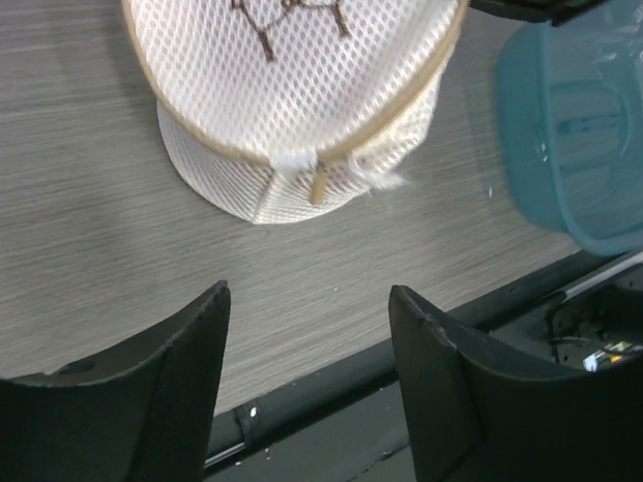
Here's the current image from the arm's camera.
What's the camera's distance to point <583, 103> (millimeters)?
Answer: 459 millimeters
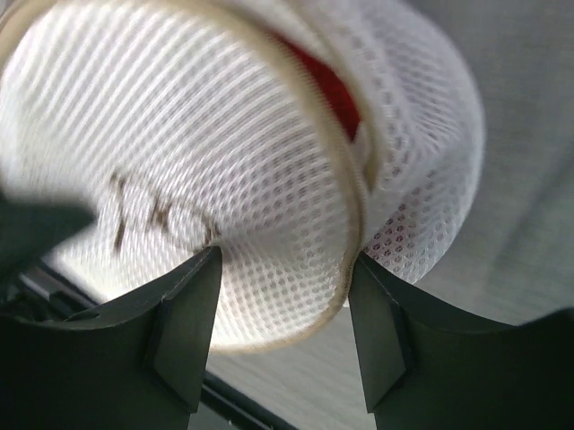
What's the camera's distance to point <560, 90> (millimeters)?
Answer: 134 millimeters
